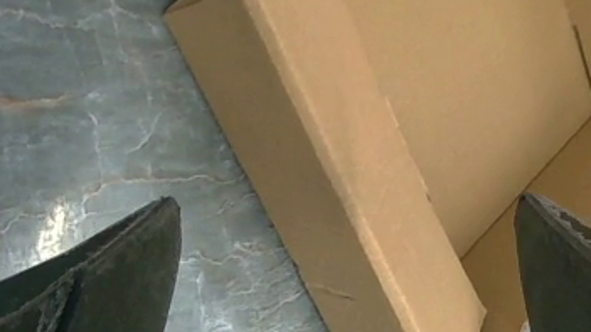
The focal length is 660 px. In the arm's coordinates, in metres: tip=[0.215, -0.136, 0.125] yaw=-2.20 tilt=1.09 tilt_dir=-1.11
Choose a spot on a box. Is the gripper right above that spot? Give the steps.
Box: at (435, 37)
Spot straight below the gripper: (127, 188)
Error right in the picture ~ 0.164 m
Error up in the picture ~ 0.071 m
Picture right, in the arm's axes = (cos(yaw), sin(yaw)) = (cos(-2.20), sin(-2.20)) = (-0.589, -0.808)
Picture up, in the arm's axes = (-sin(yaw), cos(yaw)) = (0.808, -0.589)
Move = error right * picture right + error up * picture up = 0.164 * (-0.589, -0.808) + 0.071 * (0.808, -0.589) = (-0.039, -0.174) m
Goal = tip + move = (0.215, -0.136) + (-0.039, -0.174) = (0.176, -0.310) m
Distance to move = sqrt((-0.039)**2 + (-0.174)**2) = 0.178 m
Lined up (within 0.02 m)? 0.178 >= 0.02, so no
